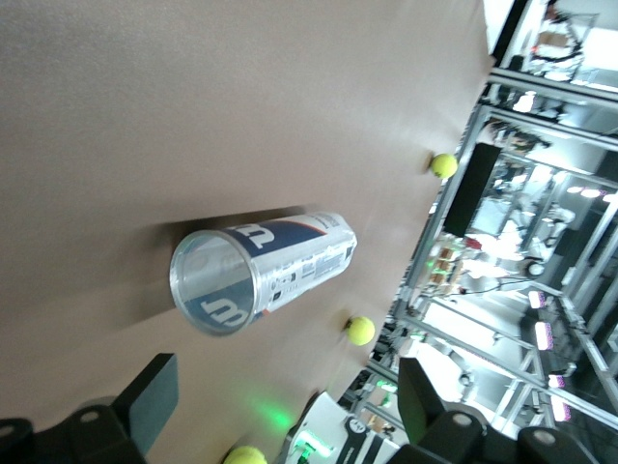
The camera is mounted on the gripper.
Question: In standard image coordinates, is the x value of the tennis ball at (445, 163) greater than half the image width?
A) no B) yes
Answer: B

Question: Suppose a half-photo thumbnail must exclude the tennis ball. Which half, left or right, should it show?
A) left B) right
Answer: A

